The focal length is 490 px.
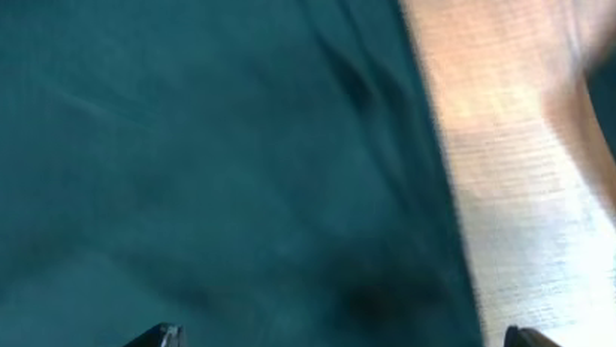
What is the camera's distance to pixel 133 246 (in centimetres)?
19.5

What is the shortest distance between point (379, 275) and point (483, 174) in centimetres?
5.6

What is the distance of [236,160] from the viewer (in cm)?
19.0

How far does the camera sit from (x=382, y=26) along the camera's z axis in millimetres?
182

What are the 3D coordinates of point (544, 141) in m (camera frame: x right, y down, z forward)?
(0.090, -0.012, 0.177)

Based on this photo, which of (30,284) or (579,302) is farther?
(30,284)

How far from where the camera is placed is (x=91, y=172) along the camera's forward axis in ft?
0.642

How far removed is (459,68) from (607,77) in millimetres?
56

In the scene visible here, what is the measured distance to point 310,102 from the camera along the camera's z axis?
7.32 inches

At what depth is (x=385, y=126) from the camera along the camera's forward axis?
0.184 metres

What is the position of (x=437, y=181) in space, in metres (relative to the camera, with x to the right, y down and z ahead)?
(0.050, 0.003, 0.182)

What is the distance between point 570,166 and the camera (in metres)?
0.177

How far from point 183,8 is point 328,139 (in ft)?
0.247

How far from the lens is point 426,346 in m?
0.185

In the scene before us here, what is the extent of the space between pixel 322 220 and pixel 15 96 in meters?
0.130

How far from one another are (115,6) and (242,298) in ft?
0.404

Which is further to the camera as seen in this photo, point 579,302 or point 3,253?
point 3,253

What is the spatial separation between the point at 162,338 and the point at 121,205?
4.67 inches

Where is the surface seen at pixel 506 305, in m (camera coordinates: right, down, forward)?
(0.076, 0.051, 0.181)

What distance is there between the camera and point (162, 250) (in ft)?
0.637

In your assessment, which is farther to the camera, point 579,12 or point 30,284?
point 30,284
